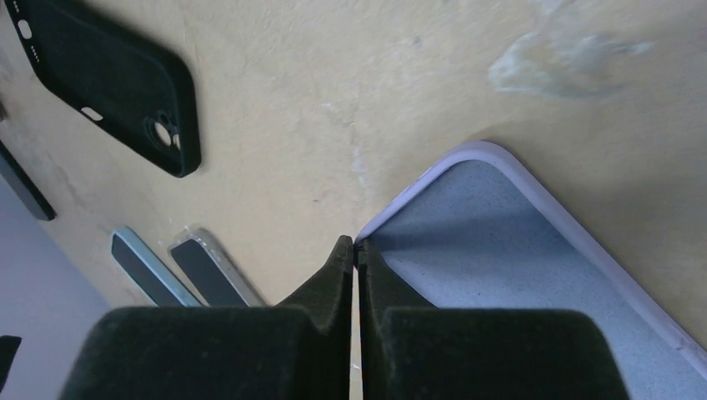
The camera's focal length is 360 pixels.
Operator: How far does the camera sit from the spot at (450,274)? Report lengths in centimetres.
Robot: Looks like 14.5 centimetres.
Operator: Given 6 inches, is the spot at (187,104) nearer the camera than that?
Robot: no
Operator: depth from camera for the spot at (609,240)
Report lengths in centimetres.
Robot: I'd say 11.5 centimetres.
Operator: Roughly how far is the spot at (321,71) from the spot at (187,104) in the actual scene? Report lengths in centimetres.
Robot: Looks like 9.0 centimetres.
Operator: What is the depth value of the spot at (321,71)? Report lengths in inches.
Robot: Maybe 5.4 inches.
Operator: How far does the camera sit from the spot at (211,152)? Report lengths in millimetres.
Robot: Somewhere near 206 millimetres.
